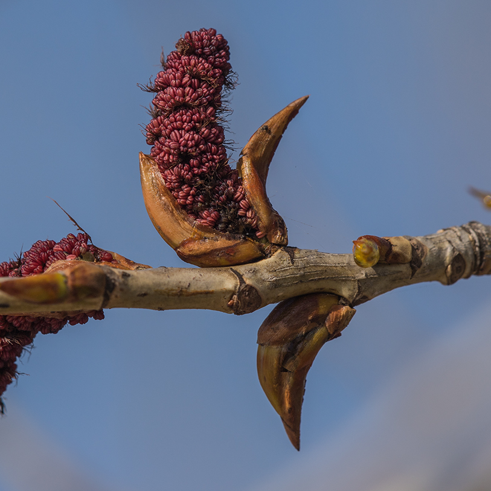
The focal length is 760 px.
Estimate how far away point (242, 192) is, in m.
0.101
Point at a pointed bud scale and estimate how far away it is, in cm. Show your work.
Position in the image: (296, 350)
Edges: (288, 436), (317, 293)
Size in pixels = sqrt((317 - 288)^2 + (436 - 293)^2) = 146 px
True size: about 1.9 cm
Depth = focal length * true size / size in pixels = 760 * 1.9 / 146 = 9.9 cm
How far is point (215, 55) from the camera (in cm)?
10.1
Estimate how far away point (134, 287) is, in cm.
8.6
